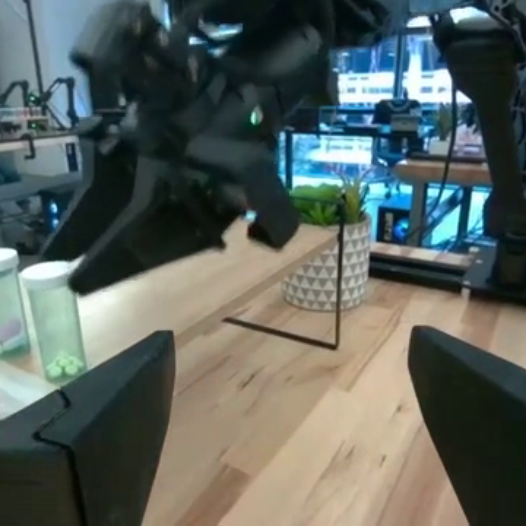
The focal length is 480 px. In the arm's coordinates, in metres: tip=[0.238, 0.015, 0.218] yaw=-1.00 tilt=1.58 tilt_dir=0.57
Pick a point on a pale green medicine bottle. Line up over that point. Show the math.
Pale green medicine bottle: pixel (53, 300)
Going straight down, the gripper lands: below the image
Error right in the image ≈ -0.110 m
Error up in the image ≈ 0.129 m
Image right, in the arm's axes = (cos(yaw), sin(yaw)) = (cos(-1.00), sin(-1.00)) = (0.540, -0.841)
Image up, in the arm's axes = (-sin(yaw), cos(yaw)) = (0.841, 0.540)
Move = error right × image right + error up × image up = -0.110 × (0.540, -0.841) + 0.129 × (0.841, 0.540) = (0.049, 0.162) m
Target = tip + move = (0.238, 0.015) + (0.049, 0.162) = (0.287, 0.177) m
Length of the move = √(0.049² + 0.162²) = 0.169 m
Lined up before moving (within 0.02 m)? 0.169 ≥ 0.02, so no
